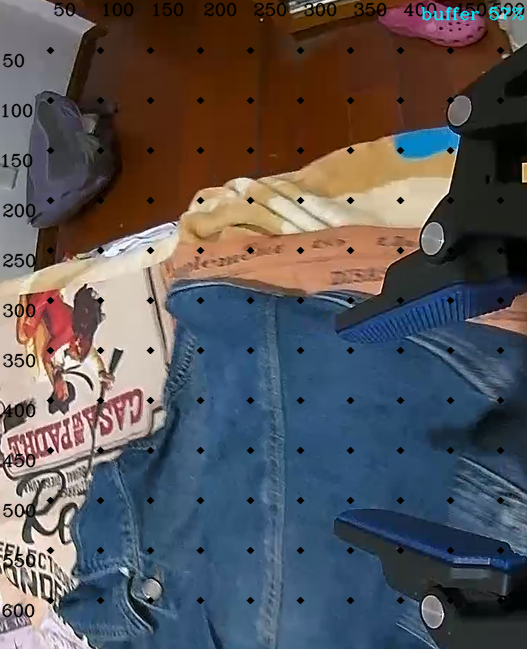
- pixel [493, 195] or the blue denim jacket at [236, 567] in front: Pixel [493, 195]
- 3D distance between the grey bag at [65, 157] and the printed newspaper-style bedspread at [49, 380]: 97.1 centimetres
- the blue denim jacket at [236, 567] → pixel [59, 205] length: 126.3 centimetres
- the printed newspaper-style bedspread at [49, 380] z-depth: 51.8 centimetres
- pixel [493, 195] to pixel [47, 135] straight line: 146.7 centimetres
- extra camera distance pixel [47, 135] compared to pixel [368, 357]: 98.9 centimetres
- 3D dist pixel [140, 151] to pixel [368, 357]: 129.0 centimetres
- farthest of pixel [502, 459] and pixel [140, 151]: Pixel [140, 151]
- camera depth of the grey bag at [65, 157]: 121.1 centimetres
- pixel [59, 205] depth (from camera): 124.3 centimetres
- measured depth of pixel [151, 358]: 43.5 centimetres
